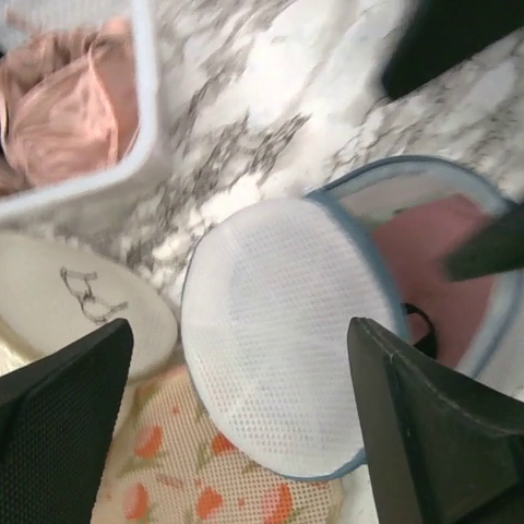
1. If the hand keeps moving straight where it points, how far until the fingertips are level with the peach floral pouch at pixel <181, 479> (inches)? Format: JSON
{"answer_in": 0.9}
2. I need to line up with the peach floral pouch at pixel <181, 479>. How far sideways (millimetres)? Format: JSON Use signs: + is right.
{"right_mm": -52}
